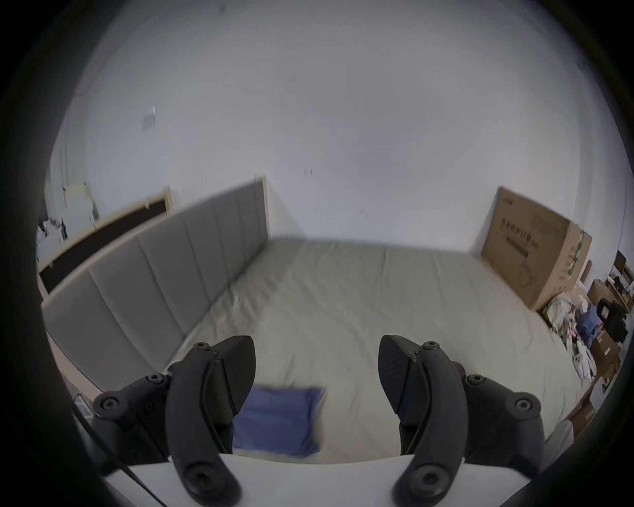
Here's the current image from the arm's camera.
The spot at <378, 329> has a depth from the camera of 55.4 centimeters.
The spot at <289, 376> has a depth from the camera of 41.6 centimeters.
The spot at <348, 185> has a depth from the camera of 98.6 centimeters.
The spot at <292, 150> has a depth from the camera of 93.3 centimeters.
